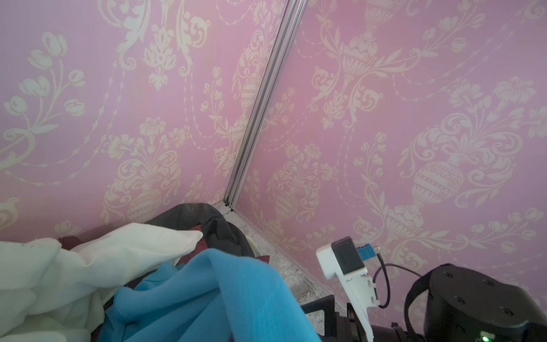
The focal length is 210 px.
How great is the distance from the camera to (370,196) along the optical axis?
55.7 centimetres

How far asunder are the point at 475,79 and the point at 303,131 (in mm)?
362

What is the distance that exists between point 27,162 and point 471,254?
823 mm

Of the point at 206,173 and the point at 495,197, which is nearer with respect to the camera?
the point at 495,197

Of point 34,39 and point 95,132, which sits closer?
point 34,39

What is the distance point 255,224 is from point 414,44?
66.1 centimetres

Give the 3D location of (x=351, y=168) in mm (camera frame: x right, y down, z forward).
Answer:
(206, -7, 565)

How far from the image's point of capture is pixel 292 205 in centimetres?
68.1

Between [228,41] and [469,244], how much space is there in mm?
669

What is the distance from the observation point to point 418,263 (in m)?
0.542

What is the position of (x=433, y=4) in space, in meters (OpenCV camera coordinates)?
(0.312, -0.306, 0.416)

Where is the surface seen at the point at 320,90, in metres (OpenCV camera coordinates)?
(0.122, -0.202, 0.554)

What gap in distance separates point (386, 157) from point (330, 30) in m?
0.320

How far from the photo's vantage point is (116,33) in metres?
0.270

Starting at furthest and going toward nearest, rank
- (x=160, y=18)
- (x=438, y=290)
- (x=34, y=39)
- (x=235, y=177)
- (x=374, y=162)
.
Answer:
1. (x=235, y=177)
2. (x=374, y=162)
3. (x=160, y=18)
4. (x=34, y=39)
5. (x=438, y=290)

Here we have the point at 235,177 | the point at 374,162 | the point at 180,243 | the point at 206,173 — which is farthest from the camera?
the point at 235,177

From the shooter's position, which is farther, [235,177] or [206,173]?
[235,177]

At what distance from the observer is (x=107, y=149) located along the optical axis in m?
0.339

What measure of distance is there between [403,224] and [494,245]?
0.159 m

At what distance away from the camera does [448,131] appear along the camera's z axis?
0.453m

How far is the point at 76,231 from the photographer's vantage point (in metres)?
0.367

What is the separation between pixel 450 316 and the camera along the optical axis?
0.176m

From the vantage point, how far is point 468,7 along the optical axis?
1.298 feet
